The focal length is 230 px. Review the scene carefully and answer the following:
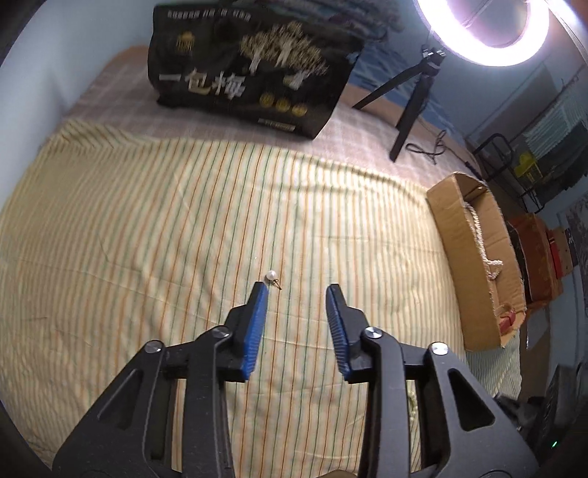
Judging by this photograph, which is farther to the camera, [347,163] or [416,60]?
[416,60]

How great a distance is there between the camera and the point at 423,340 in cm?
21.0

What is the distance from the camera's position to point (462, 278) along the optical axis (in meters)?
0.24

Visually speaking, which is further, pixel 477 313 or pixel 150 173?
pixel 477 313

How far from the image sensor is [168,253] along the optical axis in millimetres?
168

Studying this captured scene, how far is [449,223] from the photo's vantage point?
0.866 feet

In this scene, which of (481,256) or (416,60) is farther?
(416,60)

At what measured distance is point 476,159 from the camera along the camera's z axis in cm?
147.7

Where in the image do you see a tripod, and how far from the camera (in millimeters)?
(417, 98), 266 millimeters

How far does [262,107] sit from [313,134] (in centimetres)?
7.6

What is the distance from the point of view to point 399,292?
0.742 feet

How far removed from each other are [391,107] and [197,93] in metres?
0.41

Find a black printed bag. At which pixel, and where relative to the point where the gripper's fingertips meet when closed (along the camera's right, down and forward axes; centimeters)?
[250, 66], offset (-4.8, -21.6, 6.6)

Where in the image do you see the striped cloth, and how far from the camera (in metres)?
(146,220), 0.171 metres

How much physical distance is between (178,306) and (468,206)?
48.1 cm

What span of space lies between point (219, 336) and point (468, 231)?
0.30m

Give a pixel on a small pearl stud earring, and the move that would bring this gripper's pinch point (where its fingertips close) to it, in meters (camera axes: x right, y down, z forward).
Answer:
[272, 276], offset (-0.019, 0.003, 0.060)

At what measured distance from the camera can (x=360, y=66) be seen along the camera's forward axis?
562 mm

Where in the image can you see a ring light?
(484, 33)

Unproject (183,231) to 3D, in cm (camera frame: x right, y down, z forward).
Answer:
(-9.6, -0.1, 18.0)

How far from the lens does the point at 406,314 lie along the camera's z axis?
21.7 cm

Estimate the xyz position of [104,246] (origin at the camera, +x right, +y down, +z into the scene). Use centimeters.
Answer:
(-16.6, 1.2, 14.7)
